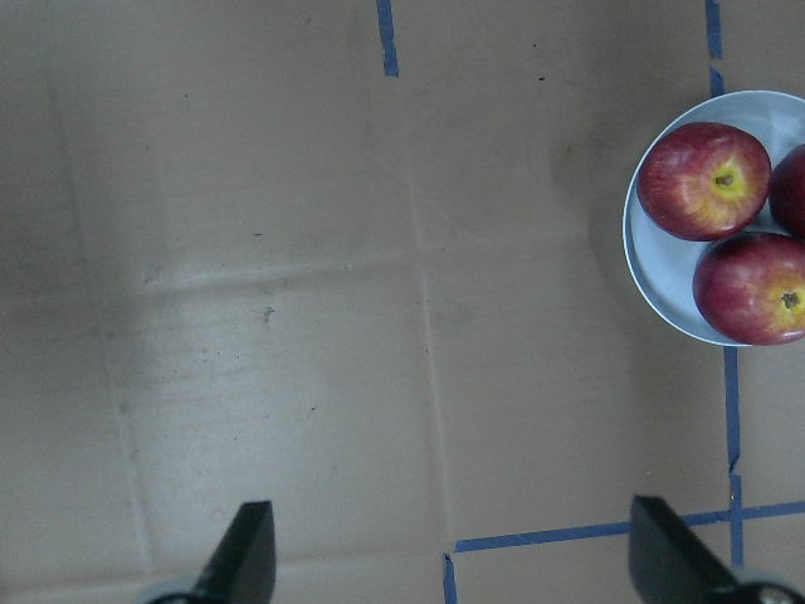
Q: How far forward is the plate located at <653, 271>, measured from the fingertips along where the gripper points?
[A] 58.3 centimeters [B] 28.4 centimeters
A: B
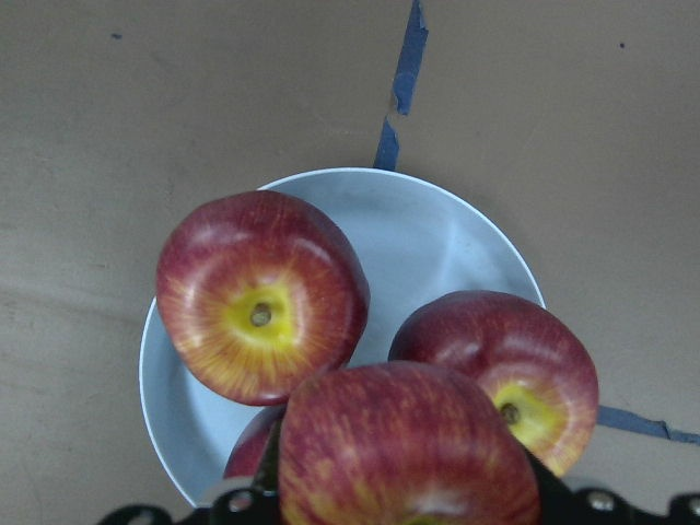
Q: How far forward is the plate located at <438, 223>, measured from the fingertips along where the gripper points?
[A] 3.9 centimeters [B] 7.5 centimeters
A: B
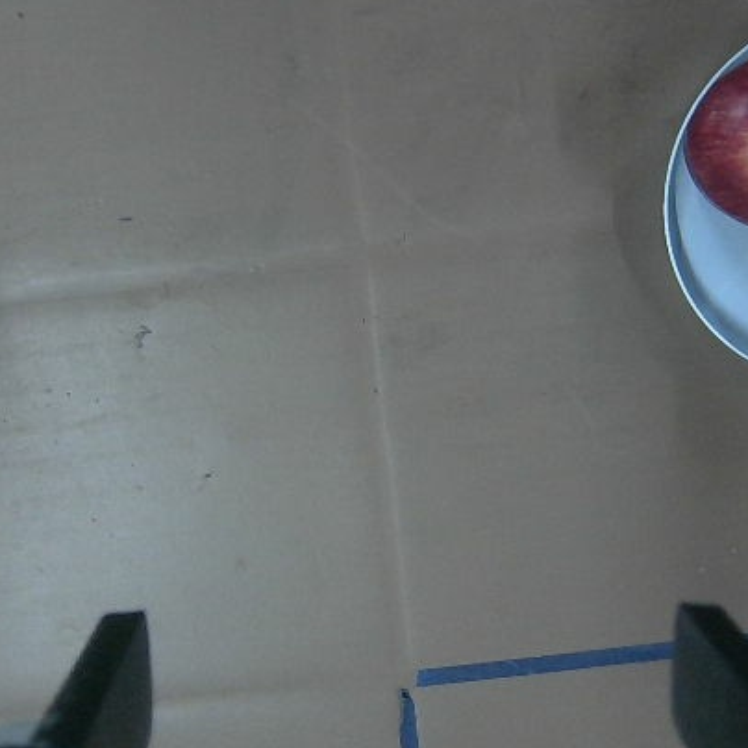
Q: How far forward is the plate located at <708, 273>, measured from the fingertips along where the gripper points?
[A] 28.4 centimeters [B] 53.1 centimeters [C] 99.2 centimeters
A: A
